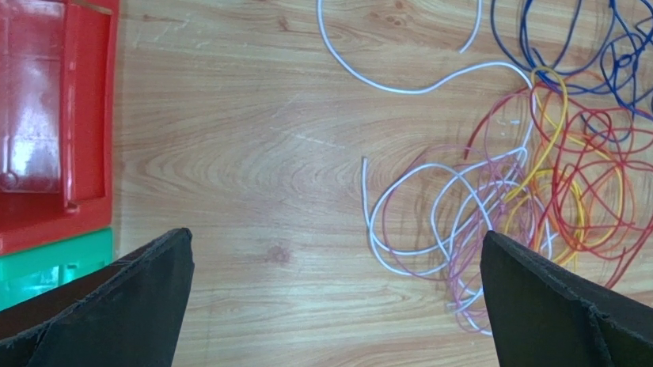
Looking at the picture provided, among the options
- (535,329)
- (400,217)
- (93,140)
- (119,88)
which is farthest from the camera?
(400,217)

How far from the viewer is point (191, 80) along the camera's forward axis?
0.957ft

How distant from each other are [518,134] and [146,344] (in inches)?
12.98

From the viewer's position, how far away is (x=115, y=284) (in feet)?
0.329

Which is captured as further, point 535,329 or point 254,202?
point 254,202

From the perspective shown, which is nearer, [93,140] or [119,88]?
[93,140]

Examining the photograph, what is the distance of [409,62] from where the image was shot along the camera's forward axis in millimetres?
338

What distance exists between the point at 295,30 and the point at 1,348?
0.875 feet

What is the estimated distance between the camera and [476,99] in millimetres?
361

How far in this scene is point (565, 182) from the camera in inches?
15.84

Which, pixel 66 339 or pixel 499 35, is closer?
pixel 66 339

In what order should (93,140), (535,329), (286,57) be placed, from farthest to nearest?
(286,57) → (93,140) → (535,329)

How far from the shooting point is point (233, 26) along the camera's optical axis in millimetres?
295

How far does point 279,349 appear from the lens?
34.0 cm

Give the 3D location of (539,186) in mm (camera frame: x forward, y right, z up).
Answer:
(394, 166, -2)

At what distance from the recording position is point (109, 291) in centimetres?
9.7

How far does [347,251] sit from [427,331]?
9.5 cm

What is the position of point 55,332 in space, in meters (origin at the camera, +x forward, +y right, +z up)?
(0.079, -0.041, -0.023)

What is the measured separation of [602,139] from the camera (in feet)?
1.345

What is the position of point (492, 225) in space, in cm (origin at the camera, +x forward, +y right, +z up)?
(38.5, 12.6, -3.1)

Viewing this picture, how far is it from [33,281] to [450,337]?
0.284m

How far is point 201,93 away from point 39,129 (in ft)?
0.278

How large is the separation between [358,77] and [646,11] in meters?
0.262
